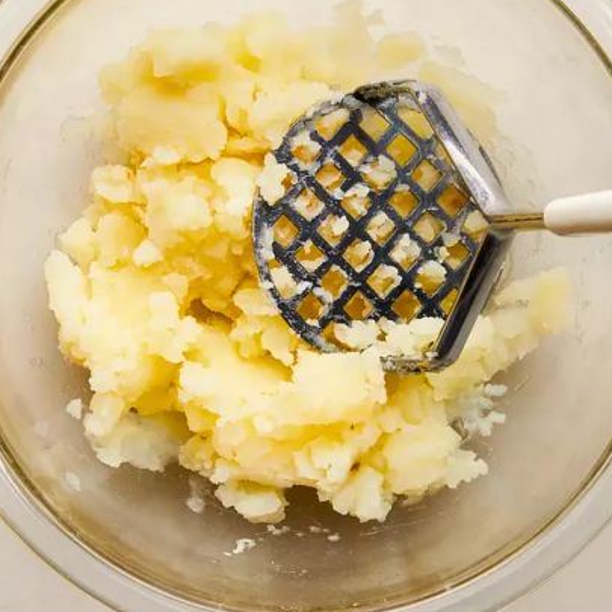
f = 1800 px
The point at (x=166, y=47) is at a depth of 554mm.
Along the camera's viewing axis, the perforated metal plate is 557mm out.
The z-distance from the camera to the mashed potato is 574mm.
The camera's distance to the point at (x=287, y=299) comes out to 557mm.
In this image, the depth of the point at (x=476, y=86) is roughly 581mm.
In camera coordinates, the point at (x=413, y=262) has a depth of 555mm.
The real-world distance between the perforated metal plate at pixel (x=358, y=218) and the mashed potato at pixel (x=213, y=306) is approximately 56mm.
